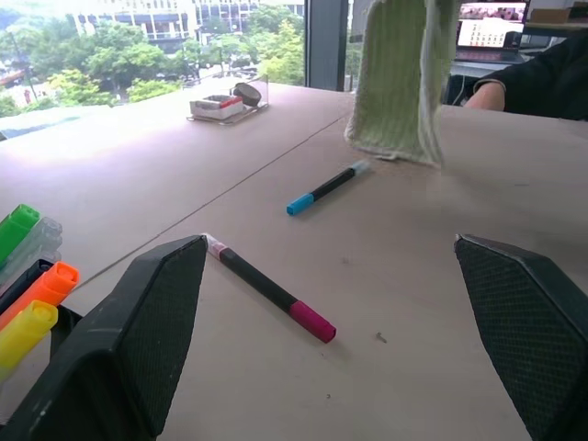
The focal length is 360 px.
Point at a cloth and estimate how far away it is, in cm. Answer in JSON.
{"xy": [390, 126], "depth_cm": 41.2}
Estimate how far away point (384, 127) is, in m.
0.415
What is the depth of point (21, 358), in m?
0.119
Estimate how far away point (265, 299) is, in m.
0.238
